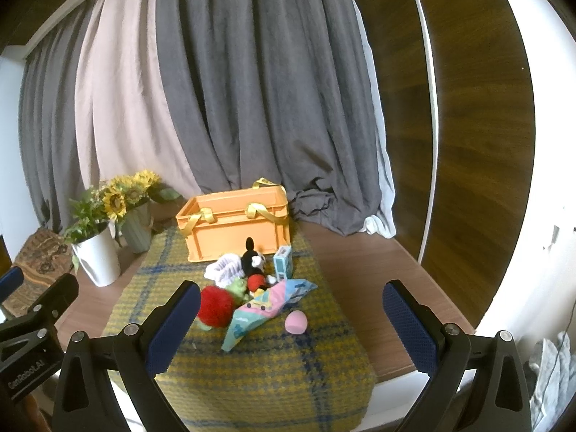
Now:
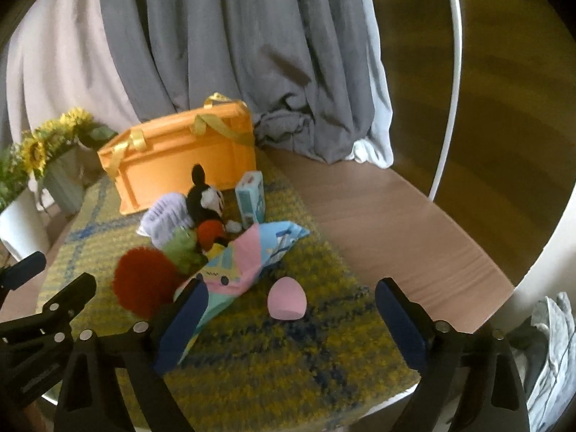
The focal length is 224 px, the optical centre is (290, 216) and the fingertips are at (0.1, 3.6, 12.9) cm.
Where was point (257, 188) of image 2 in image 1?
[287, 257]
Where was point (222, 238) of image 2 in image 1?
[263, 286]
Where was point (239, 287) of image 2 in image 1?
[270, 312]
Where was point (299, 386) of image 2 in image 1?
[295, 368]
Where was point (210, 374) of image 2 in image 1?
[246, 358]
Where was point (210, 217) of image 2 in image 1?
[257, 272]
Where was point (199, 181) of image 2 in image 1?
[250, 248]
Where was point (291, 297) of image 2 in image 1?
[299, 321]
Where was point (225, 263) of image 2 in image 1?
[264, 299]
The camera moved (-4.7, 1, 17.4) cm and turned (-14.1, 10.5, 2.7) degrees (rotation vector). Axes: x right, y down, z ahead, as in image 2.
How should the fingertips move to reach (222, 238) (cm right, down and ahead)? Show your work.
In image 1: (263, 286)
Lens distortion: small
With the camera's turn undone = (263, 286) rotated by (14.1, -10.5, -2.7) degrees = (224, 232)
Parallax in y = 232 − 238 = -6 px, too small to triangulate
Depth by eye ≈ 26.0 cm
Right of the camera ≈ -8.2 cm
Down from the camera ≈ 2.7 cm
Offset = (right, down, depth) − fingertips = (-8.2, 2.7, 26.0) − (0.1, 3.6, 12.9) = (-8.3, -0.9, 13.1) cm
Between the fingers? no
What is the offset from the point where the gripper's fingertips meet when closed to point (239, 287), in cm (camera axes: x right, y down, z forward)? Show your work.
In image 1: (270, 312)
Lens distortion: too large to triangulate
Depth by eye ≈ 20.3 cm
Right of the camera ≈ -4.9 cm
Down from the camera ≈ 6.8 cm
Offset = (right, down, depth) − fingertips = (-4.9, 6.8, 20.3) − (0.1, 3.6, 12.9) = (-5.0, 3.2, 7.4) cm
Between the fingers? no
